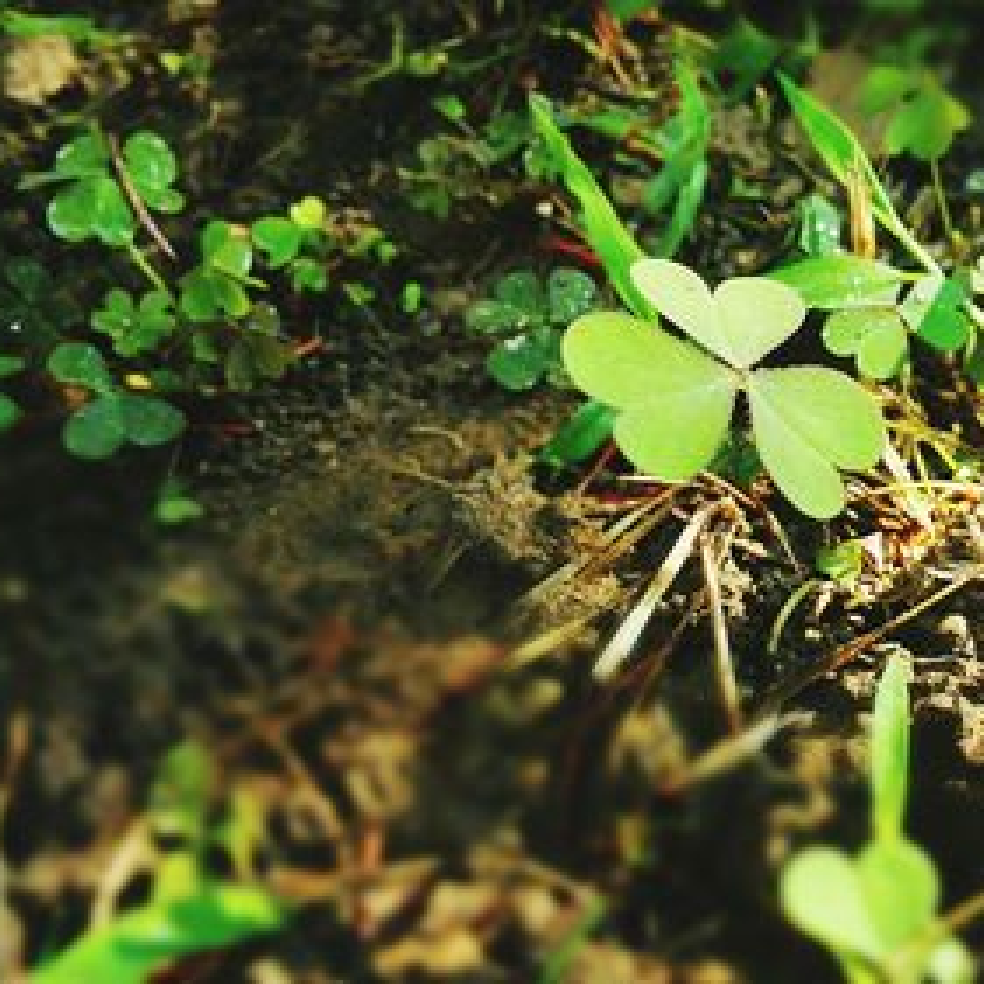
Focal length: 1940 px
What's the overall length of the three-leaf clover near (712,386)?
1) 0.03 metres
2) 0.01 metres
1)
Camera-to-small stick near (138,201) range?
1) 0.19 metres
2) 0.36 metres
1)
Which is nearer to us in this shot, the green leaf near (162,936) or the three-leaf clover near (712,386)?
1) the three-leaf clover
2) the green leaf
2)
